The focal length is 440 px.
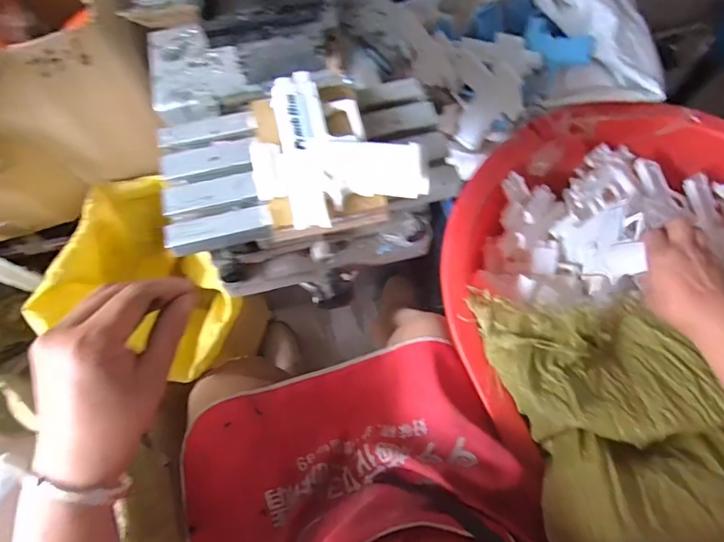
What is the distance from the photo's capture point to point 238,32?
383mm

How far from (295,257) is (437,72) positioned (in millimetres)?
467

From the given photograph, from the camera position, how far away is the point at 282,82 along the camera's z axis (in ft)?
1.224

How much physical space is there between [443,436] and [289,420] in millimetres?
210

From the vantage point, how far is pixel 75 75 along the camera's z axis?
57.8 centimetres

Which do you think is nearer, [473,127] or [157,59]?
[157,59]

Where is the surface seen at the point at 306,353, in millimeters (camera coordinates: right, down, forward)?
(-136, 203, 1080)

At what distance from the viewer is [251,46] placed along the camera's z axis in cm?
45.7

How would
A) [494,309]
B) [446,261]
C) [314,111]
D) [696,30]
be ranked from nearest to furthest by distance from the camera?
[314,111] < [494,309] < [446,261] < [696,30]

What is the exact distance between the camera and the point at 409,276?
99.9 centimetres

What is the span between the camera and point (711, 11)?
52.84 inches

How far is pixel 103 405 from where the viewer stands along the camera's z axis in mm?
250

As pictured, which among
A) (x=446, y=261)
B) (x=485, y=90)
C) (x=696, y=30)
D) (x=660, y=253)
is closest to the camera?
(x=660, y=253)

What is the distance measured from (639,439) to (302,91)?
1.419 feet

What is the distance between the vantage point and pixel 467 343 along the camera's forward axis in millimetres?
564

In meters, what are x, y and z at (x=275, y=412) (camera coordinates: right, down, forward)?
(-0.119, 0.194, 0.603)

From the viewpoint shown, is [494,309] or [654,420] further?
[494,309]

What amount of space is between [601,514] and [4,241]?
968mm

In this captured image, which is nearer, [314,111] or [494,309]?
[314,111]

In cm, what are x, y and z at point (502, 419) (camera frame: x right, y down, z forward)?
(17.0, 18.0, 53.4)

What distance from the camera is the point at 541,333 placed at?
520 mm

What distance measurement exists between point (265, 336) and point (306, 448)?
49.3 centimetres

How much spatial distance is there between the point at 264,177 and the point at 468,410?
384 millimetres
